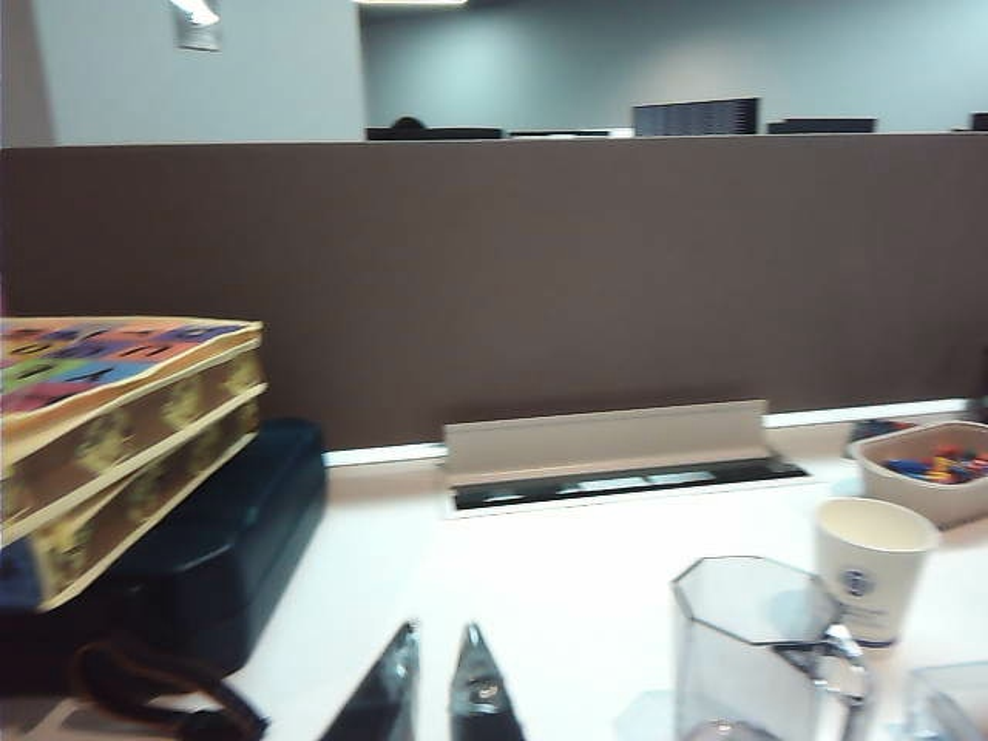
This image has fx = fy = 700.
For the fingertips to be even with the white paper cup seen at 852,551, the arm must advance 26 cm.
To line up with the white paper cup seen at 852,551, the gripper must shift right.
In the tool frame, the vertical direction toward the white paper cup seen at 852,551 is down.
